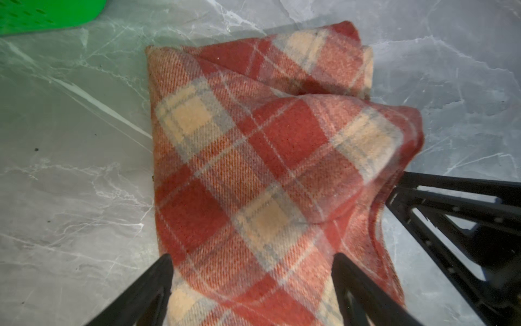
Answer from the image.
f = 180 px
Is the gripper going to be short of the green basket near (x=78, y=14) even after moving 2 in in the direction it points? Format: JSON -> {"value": true}
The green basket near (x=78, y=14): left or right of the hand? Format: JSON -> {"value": "left"}
